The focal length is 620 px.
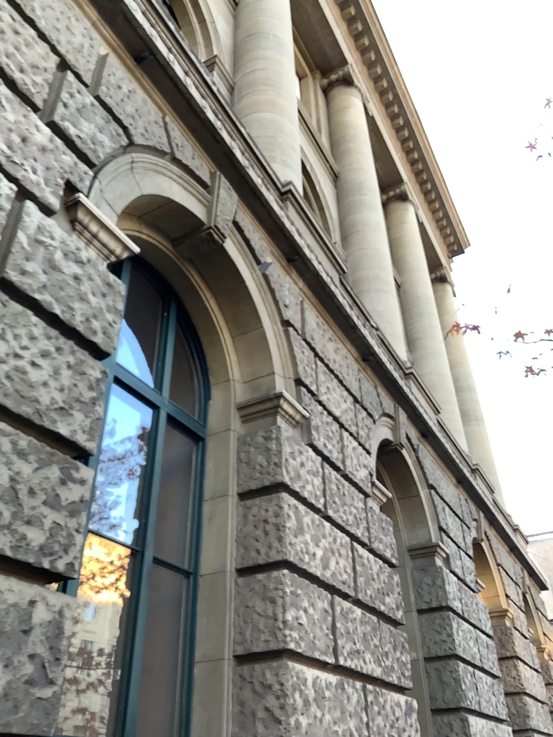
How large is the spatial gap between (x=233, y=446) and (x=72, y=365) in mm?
2002

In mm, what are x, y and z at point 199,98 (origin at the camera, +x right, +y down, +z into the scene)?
(-557, -1914, 4488)

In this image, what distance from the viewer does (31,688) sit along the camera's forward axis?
6.57 feet

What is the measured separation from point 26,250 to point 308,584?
277cm

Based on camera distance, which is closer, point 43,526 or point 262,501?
point 43,526

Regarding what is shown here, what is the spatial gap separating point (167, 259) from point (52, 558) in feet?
8.83

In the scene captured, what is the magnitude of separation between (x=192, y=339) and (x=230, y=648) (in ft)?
7.30

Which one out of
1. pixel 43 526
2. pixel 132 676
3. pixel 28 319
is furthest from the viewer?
pixel 132 676

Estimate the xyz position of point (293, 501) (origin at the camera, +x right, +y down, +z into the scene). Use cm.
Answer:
(13, 98, 434)

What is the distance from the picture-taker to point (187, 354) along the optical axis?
4.67 meters

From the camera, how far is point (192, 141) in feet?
14.5

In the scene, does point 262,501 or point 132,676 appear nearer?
point 132,676

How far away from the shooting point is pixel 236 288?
188 inches

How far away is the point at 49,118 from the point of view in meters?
3.02

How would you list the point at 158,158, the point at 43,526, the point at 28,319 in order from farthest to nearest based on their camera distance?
the point at 158,158 → the point at 28,319 → the point at 43,526

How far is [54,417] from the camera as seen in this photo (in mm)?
2428

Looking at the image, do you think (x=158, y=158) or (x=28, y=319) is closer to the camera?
(x=28, y=319)

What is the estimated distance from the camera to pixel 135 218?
13.5 feet

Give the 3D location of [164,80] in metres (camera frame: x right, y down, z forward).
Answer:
(-0.75, -1.89, 4.16)

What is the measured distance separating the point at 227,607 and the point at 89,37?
3.51m

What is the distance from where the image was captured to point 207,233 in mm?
4523

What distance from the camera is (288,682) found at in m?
3.65

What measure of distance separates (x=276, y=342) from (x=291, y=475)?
3.56 ft
